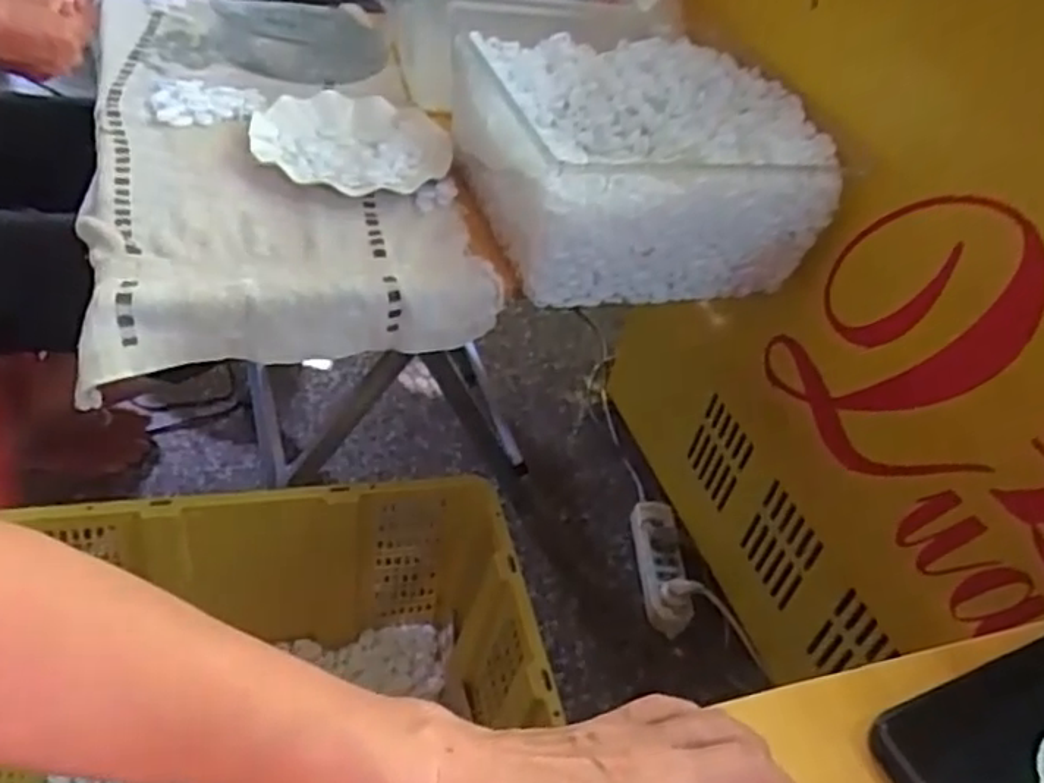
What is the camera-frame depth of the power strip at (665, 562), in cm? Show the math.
Opposite edges: (647, 500), (674, 638)
True span across the view ≈ 18.8 cm
Apparent span = √((674 - 647)² + (638 - 500)²) = 141 px
Focal length ≈ 860 px
Distance from the camera = focal length × true span / apparent span = 860 × 18.8 / 141 = 114.7 cm
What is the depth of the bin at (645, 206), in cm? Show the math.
Opposite edges: (454, 69), (836, 208)
True span across the view ≈ 37.8 cm
Apparent span = √((836 - 454)² + (208 - 69)²) = 407 px
Distance from the camera = focal length × true span / apparent span = 860 × 37.8 / 407 = 79.9 cm
